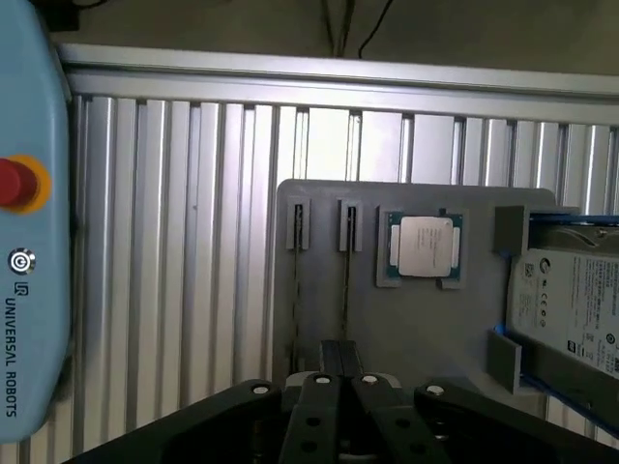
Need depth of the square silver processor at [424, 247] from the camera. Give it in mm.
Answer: 268 mm
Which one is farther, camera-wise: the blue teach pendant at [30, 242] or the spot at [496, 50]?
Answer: The spot at [496, 50]
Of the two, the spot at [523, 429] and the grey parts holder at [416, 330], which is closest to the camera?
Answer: The spot at [523, 429]
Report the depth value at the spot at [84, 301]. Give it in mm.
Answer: 284 mm
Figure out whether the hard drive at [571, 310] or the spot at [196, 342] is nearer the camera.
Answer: The hard drive at [571, 310]
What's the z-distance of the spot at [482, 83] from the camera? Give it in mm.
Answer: 283 mm
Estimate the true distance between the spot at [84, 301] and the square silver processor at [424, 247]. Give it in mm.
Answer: 254 mm
